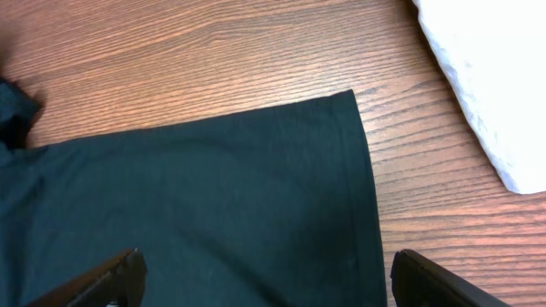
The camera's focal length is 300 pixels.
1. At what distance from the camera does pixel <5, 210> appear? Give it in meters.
0.342
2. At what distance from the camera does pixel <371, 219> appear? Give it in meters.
0.269
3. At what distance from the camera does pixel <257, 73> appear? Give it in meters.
0.301
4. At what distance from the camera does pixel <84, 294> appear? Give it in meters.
0.064
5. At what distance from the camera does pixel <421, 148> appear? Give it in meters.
0.267
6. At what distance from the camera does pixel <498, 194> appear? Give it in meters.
0.253
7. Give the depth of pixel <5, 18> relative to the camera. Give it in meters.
0.368
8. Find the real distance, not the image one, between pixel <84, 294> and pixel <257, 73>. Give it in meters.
0.264
